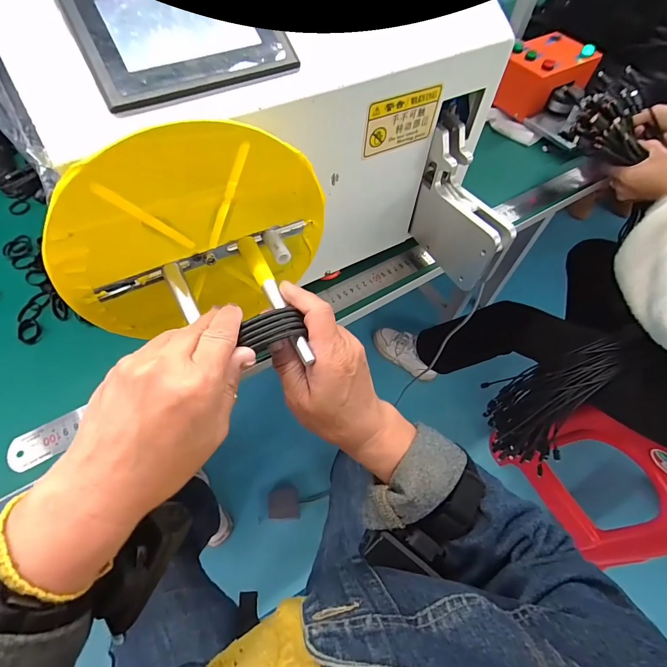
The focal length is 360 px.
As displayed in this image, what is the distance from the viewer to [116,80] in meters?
0.24

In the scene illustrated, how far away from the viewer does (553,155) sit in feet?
2.09

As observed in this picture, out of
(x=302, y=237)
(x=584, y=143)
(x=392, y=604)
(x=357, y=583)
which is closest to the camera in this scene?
(x=392, y=604)

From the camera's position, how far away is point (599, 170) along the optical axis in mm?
611

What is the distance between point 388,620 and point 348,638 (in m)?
0.03

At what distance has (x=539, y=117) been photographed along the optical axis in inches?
27.05

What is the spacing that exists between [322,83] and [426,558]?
0.37m

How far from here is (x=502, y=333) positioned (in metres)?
0.89

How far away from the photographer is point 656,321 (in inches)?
20.62

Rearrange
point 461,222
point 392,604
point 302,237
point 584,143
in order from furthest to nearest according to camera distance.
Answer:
point 584,143 → point 461,222 → point 302,237 → point 392,604

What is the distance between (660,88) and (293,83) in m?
0.86

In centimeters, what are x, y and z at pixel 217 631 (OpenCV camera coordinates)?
(-14.5, 37.2, 45.1)

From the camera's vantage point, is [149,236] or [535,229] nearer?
[149,236]

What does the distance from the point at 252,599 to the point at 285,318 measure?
1.500ft

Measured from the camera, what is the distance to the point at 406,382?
1275 millimetres

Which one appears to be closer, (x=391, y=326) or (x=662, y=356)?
(x=662, y=356)

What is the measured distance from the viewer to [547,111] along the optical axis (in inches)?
27.01

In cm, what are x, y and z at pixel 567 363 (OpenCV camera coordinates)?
(48.4, 6.2, 75.1)

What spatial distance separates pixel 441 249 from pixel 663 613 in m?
1.56

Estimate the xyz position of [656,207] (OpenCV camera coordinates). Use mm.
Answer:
(482, -188, 540)

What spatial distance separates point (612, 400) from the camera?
0.70m

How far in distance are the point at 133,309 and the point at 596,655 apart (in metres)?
0.36

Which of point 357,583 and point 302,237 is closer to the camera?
point 357,583
